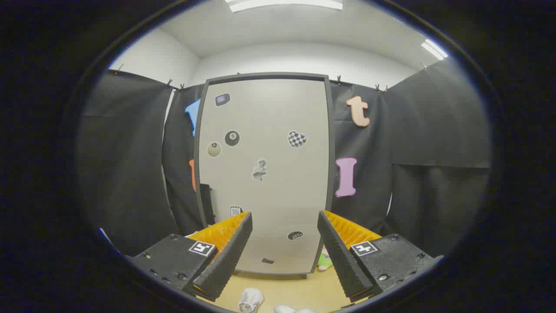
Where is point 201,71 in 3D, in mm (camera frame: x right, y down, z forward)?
(-915, -1120, 1071)

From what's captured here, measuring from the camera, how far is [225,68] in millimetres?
1072

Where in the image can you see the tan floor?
[304, 287]

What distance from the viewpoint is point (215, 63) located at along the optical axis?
3.538ft

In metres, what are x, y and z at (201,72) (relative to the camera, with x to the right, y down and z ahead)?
(-0.904, -1.107, 1.071)

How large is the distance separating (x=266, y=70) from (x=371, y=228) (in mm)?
1756

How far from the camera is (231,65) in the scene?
3.522 ft

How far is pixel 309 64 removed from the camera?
42.09 inches

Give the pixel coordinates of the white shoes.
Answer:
(251, 300)

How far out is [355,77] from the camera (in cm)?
105.0

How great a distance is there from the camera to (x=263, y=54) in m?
1.08

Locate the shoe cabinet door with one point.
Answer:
(278, 191)

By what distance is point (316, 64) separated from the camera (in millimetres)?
1067

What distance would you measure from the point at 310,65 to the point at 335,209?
1.44m

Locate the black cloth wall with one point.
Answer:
(130, 165)

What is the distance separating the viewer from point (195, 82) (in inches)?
41.74
